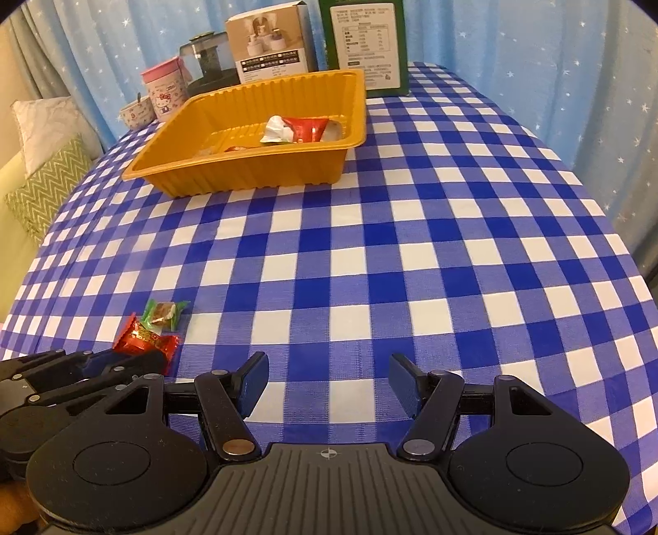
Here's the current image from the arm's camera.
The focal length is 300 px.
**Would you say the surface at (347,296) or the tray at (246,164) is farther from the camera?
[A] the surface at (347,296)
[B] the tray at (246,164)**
[B]

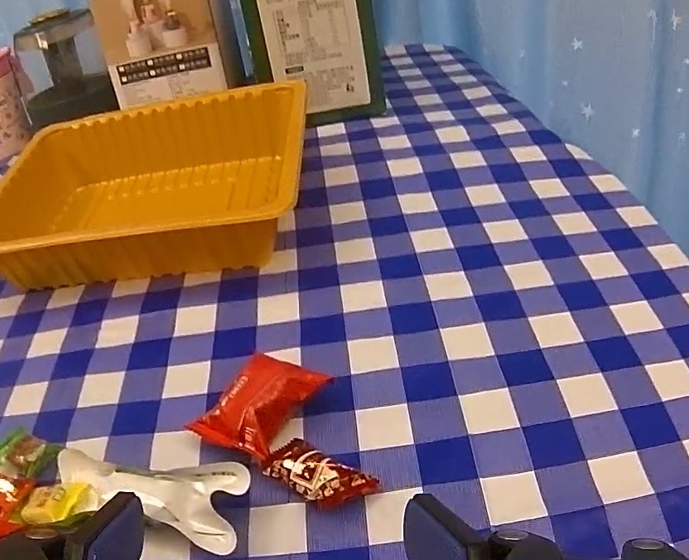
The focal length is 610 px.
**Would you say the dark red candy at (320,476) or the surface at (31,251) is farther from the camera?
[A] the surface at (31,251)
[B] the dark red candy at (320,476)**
[A]

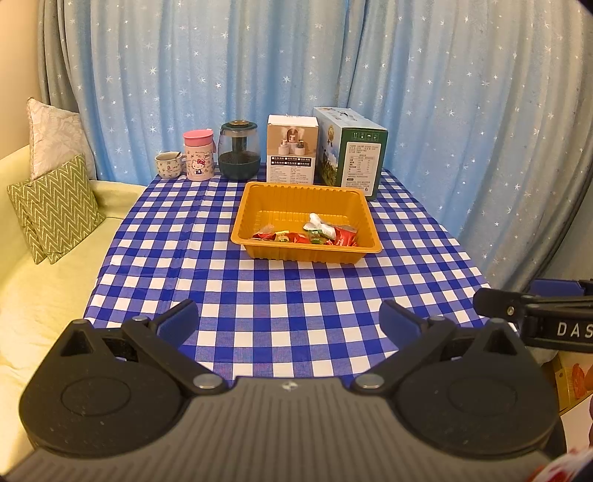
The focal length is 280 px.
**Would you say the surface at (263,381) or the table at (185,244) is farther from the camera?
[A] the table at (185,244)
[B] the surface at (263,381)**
[A]

